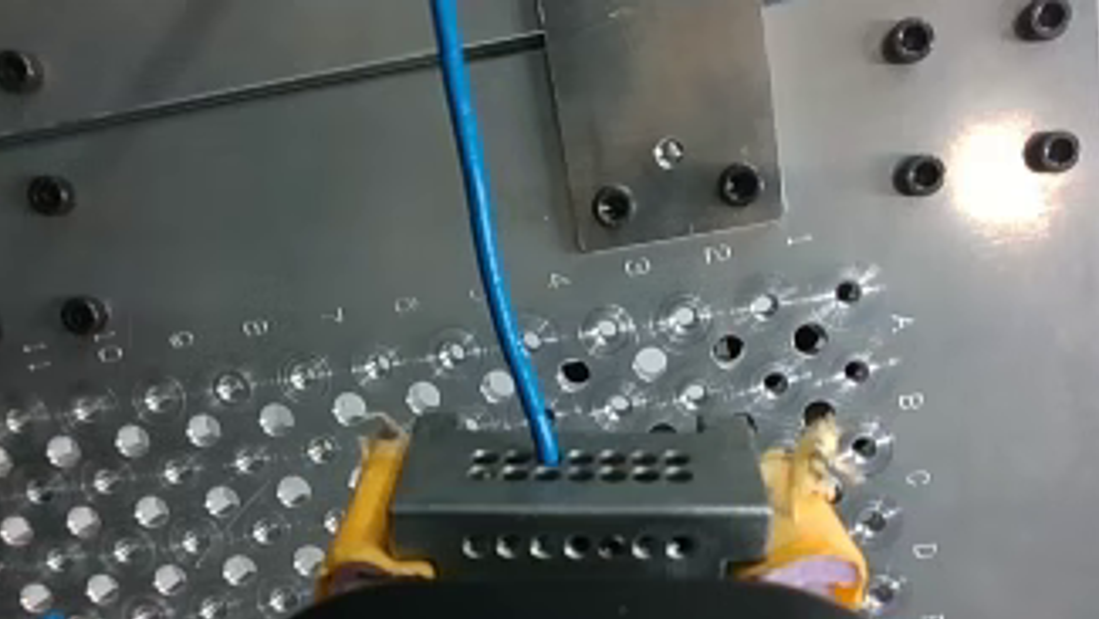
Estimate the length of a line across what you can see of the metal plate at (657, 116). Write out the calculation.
Real span ≈ 5.0 cm
Edge pixels: (559, 126), (767, 106)
Span in pixels = √((767 − 559)² + (126 − 106)²) = 209 px
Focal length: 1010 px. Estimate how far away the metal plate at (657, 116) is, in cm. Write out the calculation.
Distance from the camera = focal length × real span / span in pixels = 1010 × 5.0 / 209 = 24.2 cm
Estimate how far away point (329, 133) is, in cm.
25.1
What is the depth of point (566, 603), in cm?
8.5
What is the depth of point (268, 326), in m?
0.264
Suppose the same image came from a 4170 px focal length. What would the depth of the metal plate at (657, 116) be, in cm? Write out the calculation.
Distance from the camera = focal length × real span / span in pixels = 4170 × 5.0 / 209 = 99.8 cm
